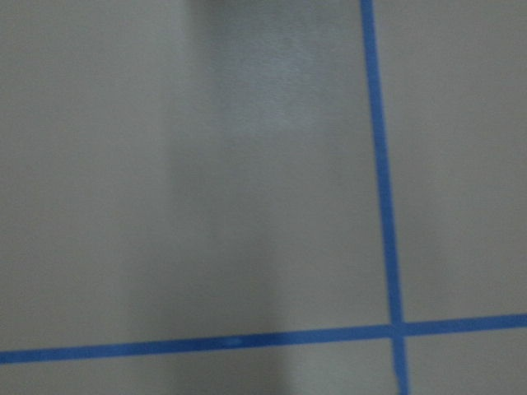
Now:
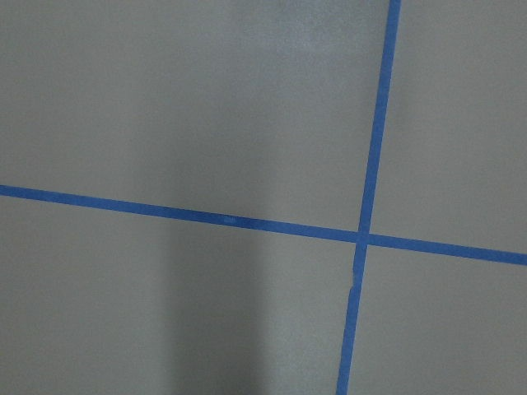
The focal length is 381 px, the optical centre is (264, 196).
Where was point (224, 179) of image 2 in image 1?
[220, 292]
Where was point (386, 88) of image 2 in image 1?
[383, 151]
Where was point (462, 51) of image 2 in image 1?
[457, 94]
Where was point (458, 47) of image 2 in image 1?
[451, 91]
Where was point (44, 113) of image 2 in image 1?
out of view
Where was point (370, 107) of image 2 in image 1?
[370, 176]
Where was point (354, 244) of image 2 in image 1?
[389, 340]
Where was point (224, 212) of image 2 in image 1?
[228, 332]
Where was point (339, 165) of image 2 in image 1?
[350, 249]
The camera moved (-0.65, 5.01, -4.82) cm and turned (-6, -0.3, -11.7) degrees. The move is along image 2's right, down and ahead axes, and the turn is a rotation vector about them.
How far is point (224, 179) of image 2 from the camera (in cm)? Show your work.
Match in image 1: (220, 292)
Lens distortion: small
Corrected for the turn = (220, 292) rotated by (6, 0.3, 11.7) degrees = (209, 240)
Parallax in y = 240 − 179 = 61 px
Pixels from centre = 240 − 196 = 44 px
Depth = (focal length × move down − pixels from centre × move ahead) / parallax = (381 × 5.01 − 44 × (-4.82)) / 61 = (1908.81 − (-212.08)) / 61 = 2120.89 / 61 = 34.8 cm
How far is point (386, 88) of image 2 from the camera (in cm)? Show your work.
Match in image 1: (383, 151)
Lens distortion: small
Corrected for the turn = (383, 151) rotated by (6, 0.3, 11.7) degrees = (398, 136)
Parallax in y = 136 − 88 = 48 px
Pixels from centre = 136 − 196 = -60 px
Depth = (focal length × move down − pixels from centre × move ahead) / parallax = (381 × 5.01 − (-60) × (-4.82)) / 48 = (1908.81 − 289.2) / 48 = 1619.61 / 48 = 33.7 cm
